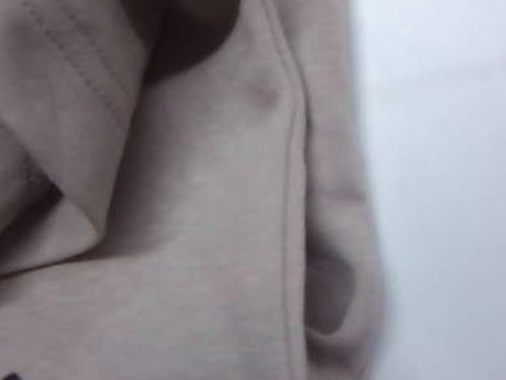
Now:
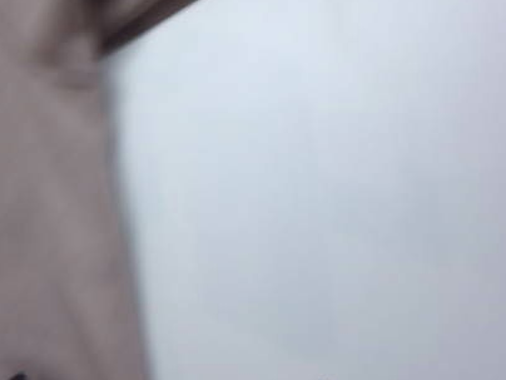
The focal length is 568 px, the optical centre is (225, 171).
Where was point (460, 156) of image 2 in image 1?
out of view
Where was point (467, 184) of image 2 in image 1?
out of view
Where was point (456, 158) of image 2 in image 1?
out of view
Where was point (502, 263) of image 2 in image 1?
out of view
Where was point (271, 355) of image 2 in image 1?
out of view
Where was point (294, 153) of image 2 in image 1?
out of view
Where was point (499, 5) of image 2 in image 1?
out of view
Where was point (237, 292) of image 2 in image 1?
out of view
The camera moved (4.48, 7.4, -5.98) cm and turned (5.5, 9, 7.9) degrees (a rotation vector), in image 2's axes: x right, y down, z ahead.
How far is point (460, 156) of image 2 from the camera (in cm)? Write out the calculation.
In image 1: out of view, so can't triangulate
Estimated depth ≈ 14.2 cm
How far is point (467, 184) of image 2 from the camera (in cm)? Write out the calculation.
In image 1: out of view, so can't triangulate
Estimated depth ≈ 14.1 cm
